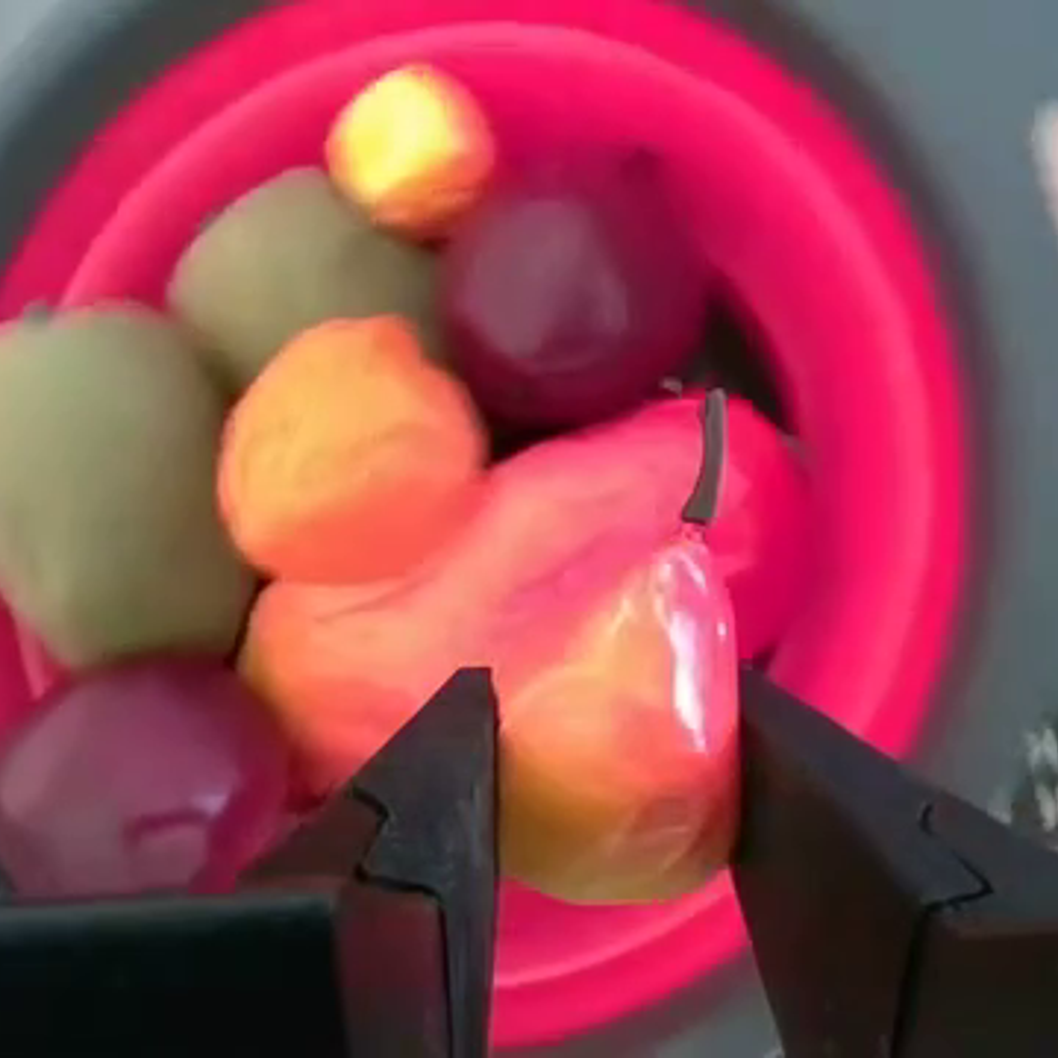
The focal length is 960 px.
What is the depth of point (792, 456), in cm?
17.0
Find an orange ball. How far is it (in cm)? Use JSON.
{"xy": [409, 142], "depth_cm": 16.6}
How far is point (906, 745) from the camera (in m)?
0.128
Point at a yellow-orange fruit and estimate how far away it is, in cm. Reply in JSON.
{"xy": [351, 471], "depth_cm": 14.1}
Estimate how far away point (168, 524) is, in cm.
16.4
